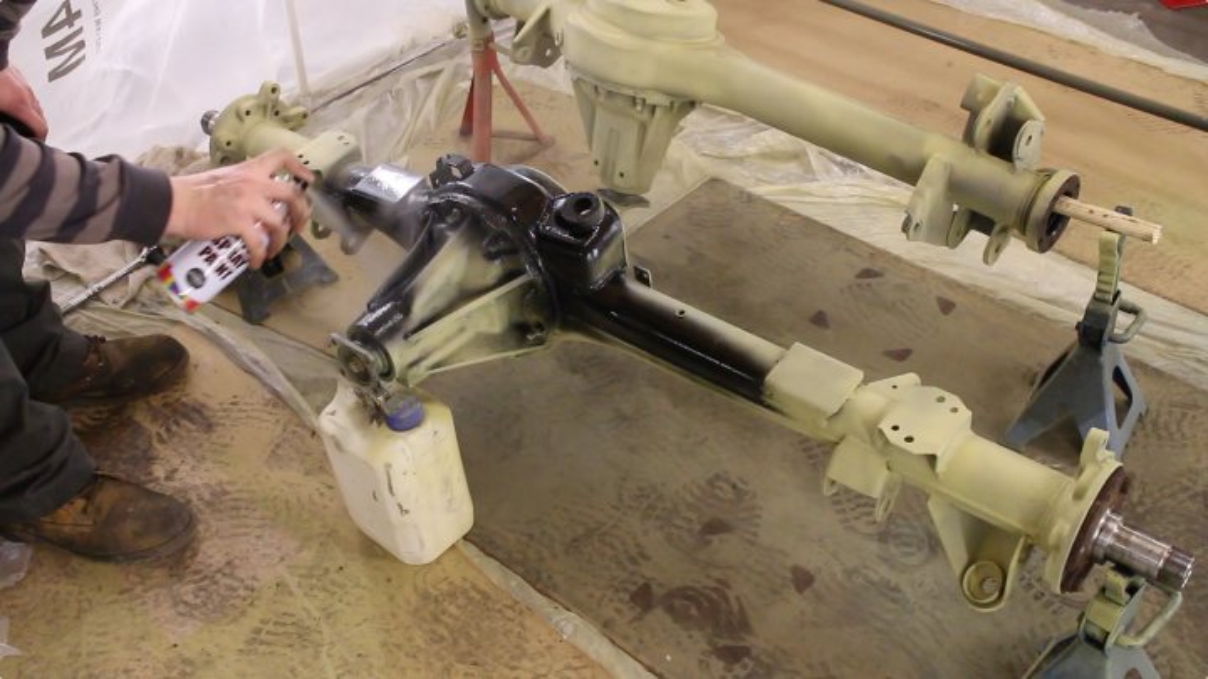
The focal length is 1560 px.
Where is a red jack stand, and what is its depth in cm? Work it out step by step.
Position in the image: (484, 104)
Edge pixels: (479, 41), (489, 161)
Span in pixels = sqrt((489 - 479)^2 + (161 - 41)^2) = 120 px
Actual span: about 22.8 cm
Distance = focal length * actual span / span in pixels = 1560 * 22.8 / 120 = 296.4 cm
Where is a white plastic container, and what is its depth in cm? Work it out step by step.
Position in the image: (400, 476)
Edge pixels: (336, 391), (452, 545)
Span in pixels = sqrt((452 - 336)^2 + (545 - 391)^2) = 193 px
Actual span: about 26.7 cm
Distance = focal length * actual span / span in pixels = 1560 * 26.7 / 193 = 215.8 cm
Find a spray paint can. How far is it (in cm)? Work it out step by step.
Position in the image: (208, 265)
Edge pixels: (168, 295), (294, 180)
Span in pixels = sqrt((294 - 168)^2 + (295 - 180)^2) = 171 px
Actual span: about 21.6 cm
Distance = focal length * actual span / span in pixels = 1560 * 21.6 / 171 = 197.1 cm
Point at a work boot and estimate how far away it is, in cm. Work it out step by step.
Position in the image: (123, 371)
Edge pixels: (36, 398), (187, 351)
Span in pixels = sqrt((187 - 36)^2 + (398 - 351)^2) = 158 px
Actual span: about 25.3 cm
Distance = focal length * actual span / span in pixels = 1560 * 25.3 / 158 = 249.8 cm
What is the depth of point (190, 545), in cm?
230.8
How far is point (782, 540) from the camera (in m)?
2.31
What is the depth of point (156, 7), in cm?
310.7
